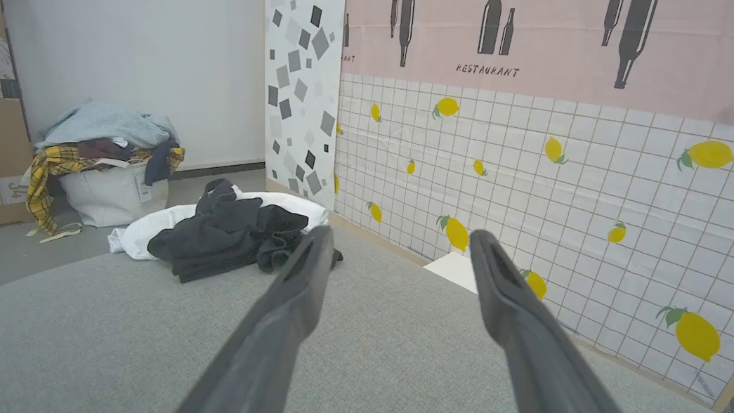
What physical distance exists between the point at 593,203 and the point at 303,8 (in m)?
1.198

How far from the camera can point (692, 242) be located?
0.624 metres

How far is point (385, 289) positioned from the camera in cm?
44.6

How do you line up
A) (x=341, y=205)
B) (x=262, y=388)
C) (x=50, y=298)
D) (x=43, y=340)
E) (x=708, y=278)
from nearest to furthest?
(x=262, y=388), (x=43, y=340), (x=50, y=298), (x=708, y=278), (x=341, y=205)

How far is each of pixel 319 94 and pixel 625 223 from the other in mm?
1079

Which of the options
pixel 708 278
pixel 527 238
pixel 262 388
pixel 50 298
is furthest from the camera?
pixel 527 238

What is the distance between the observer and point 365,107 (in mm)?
1191

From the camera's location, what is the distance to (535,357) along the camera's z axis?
0.066 meters

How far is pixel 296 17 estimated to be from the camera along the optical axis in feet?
4.428

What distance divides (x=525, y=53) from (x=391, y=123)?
452 mm

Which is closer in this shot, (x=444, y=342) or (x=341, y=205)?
(x=444, y=342)

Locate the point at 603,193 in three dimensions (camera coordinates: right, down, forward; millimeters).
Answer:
(520, -29, 726)

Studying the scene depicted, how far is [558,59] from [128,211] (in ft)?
4.971

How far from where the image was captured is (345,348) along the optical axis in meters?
0.340

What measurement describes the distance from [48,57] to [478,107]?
1659 mm

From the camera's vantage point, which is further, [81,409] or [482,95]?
[482,95]

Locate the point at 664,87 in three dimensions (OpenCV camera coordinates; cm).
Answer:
(57.3, -23.0, 61.7)

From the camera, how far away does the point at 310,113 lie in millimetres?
1409

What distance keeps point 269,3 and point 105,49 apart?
725 mm

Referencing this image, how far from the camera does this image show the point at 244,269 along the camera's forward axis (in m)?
0.465

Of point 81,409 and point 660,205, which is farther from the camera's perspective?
point 660,205

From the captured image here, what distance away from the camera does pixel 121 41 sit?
1509 millimetres

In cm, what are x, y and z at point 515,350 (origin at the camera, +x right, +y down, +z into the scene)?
(3.2, 3.1, 7.3)
